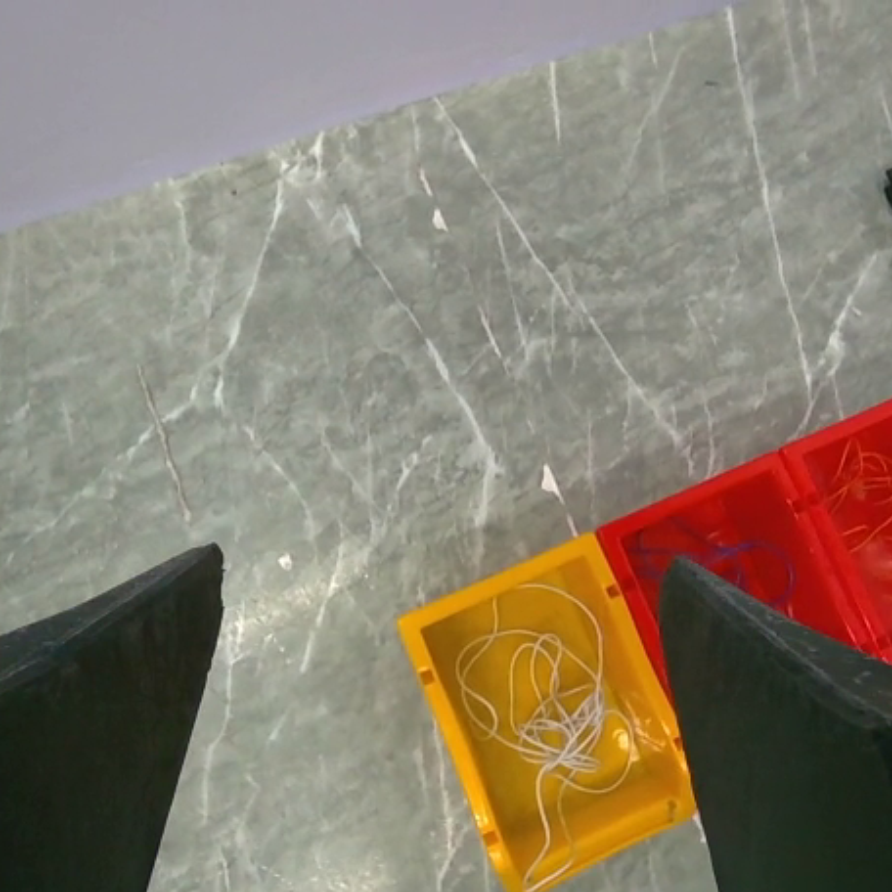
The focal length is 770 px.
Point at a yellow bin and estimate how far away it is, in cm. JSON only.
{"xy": [552, 820], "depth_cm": 45.8}
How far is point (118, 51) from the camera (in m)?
0.472
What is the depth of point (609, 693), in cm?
48.1
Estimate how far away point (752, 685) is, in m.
0.098
